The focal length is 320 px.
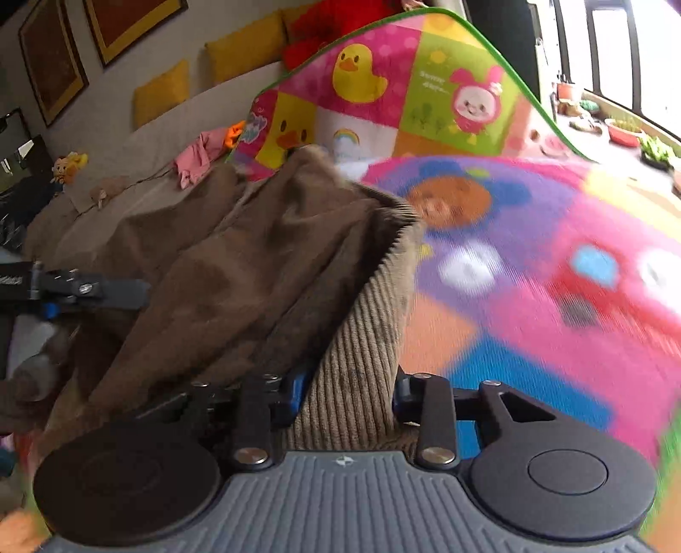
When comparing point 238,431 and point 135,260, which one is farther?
point 135,260

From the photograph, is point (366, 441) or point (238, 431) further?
point (366, 441)

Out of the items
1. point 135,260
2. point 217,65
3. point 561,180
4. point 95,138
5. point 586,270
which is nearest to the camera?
point 586,270

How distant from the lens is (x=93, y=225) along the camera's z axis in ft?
3.471

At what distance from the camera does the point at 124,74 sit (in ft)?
3.808

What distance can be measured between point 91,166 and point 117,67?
675mm

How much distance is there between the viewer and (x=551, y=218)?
22.0 cm

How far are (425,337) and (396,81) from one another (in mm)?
478

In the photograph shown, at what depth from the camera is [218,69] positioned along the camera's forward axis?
108.7 cm

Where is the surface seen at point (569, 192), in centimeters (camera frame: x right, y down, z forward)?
(21.0, -9.0, 23.5)

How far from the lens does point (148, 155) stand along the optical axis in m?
1.309

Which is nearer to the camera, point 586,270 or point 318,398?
point 318,398

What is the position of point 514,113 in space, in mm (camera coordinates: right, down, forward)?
(292, -303, 431)

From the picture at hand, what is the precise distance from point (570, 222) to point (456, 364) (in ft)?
0.541

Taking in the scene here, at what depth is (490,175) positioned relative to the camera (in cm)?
28.0

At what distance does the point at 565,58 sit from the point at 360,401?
379.0 centimetres

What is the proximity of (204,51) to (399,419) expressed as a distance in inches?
66.99

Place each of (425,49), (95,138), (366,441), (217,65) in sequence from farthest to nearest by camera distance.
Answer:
(95,138) → (217,65) → (425,49) → (366,441)

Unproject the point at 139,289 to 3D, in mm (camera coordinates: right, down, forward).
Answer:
(-118, 0, 155)

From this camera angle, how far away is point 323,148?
24.28 inches

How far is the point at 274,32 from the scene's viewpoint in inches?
38.73

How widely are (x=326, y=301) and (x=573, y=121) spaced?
264.5 cm

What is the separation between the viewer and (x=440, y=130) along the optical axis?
1.625 feet
